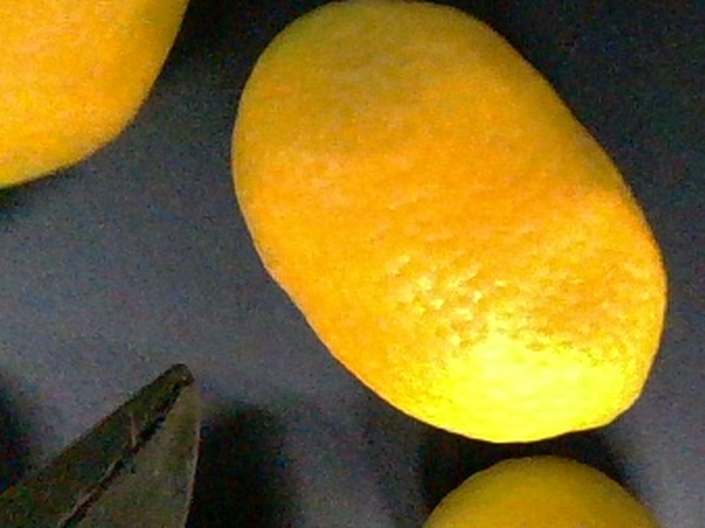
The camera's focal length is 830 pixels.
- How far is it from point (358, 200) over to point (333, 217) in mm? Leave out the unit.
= 4
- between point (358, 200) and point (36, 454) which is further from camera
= point (36, 454)
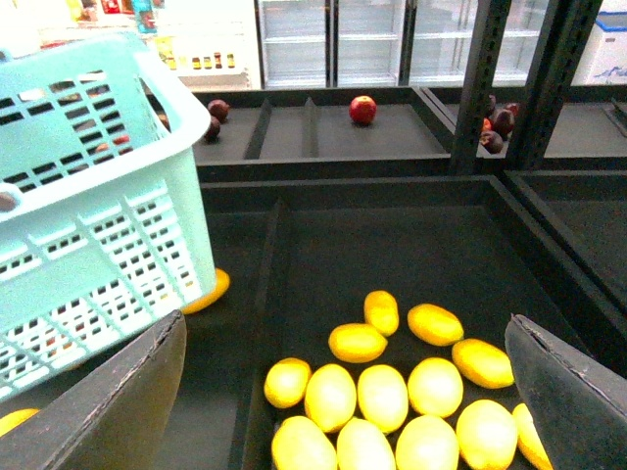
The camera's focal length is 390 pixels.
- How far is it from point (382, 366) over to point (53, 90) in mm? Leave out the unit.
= 526
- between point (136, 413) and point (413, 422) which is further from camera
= point (413, 422)
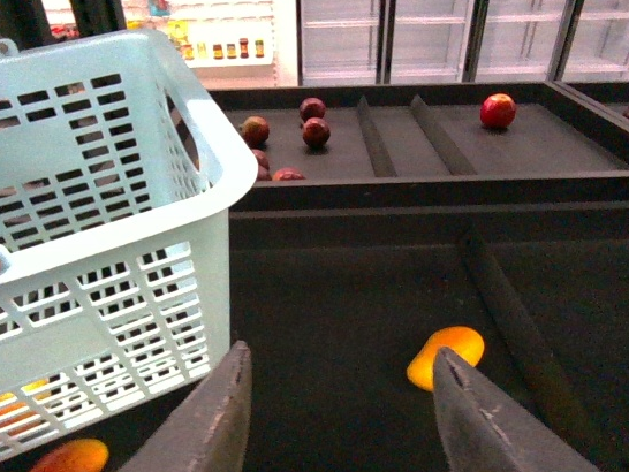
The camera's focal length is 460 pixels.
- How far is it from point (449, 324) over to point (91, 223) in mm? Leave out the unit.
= 507
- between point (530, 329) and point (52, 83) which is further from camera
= point (530, 329)
